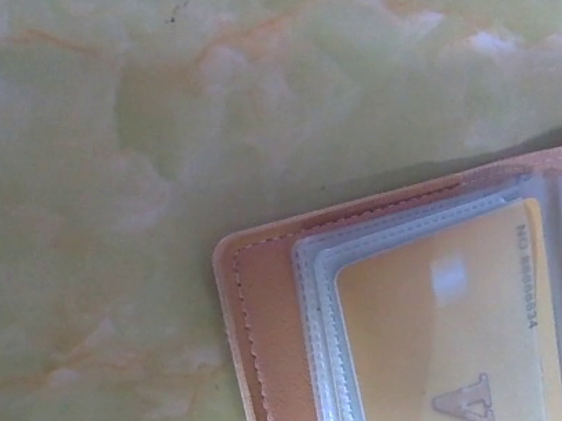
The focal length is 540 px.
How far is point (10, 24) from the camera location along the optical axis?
8.8 cm

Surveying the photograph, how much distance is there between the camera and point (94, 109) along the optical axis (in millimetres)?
94

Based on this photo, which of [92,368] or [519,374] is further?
[519,374]

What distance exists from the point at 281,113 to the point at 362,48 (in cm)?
2.4

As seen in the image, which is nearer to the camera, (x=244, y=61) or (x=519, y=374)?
(x=244, y=61)

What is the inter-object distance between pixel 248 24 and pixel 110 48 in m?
0.027

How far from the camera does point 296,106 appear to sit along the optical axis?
11.1cm

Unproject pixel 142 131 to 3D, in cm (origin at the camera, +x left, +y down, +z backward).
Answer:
(2.5, -1.4, -9.8)

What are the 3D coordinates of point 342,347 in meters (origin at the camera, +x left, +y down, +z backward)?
(-0.013, 0.029, -0.114)

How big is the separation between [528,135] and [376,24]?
50 millimetres

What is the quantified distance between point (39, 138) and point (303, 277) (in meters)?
0.057

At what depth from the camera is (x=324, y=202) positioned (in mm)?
115

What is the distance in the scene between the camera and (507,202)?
0.130 metres

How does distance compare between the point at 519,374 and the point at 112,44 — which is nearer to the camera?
the point at 112,44

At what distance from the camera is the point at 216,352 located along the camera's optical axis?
10.6cm

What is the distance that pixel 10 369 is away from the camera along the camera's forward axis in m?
0.090

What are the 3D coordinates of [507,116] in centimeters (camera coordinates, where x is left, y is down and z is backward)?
(-5.4, -2.2, -13.6)

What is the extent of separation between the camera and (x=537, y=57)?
13.9 centimetres

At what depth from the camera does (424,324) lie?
12.0 centimetres

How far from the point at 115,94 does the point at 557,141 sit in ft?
0.362

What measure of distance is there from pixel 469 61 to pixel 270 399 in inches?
3.49
